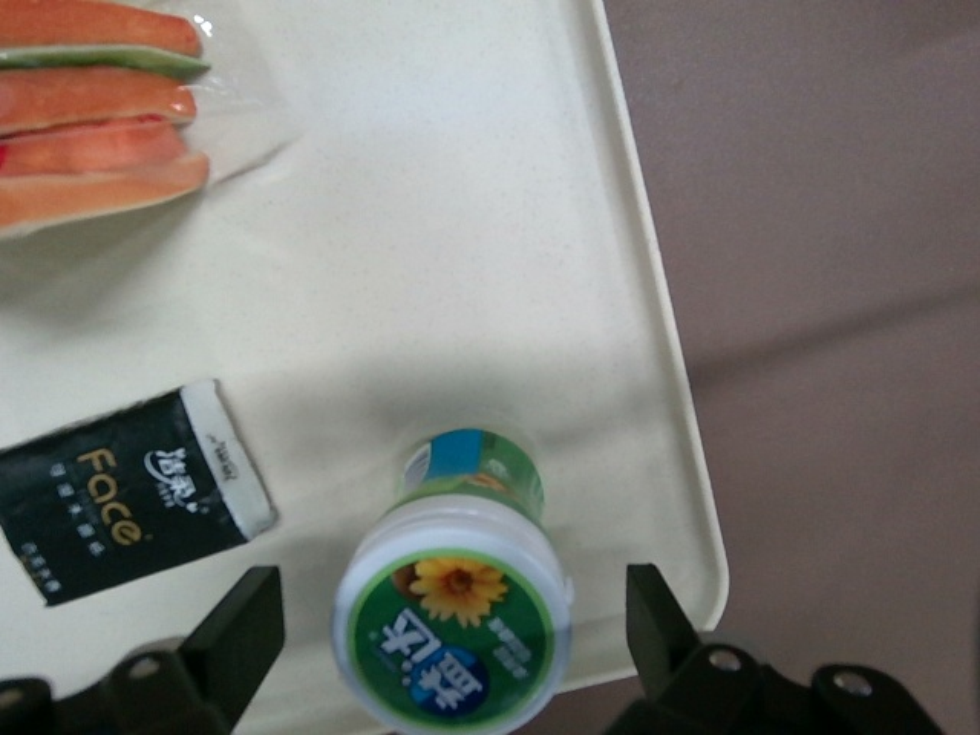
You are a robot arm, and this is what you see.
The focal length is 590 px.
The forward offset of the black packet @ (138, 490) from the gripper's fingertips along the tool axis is 28 millimeters.
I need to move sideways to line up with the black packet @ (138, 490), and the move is 102 millimeters left.
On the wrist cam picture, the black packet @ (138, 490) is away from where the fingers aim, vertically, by 12 millimeters up.
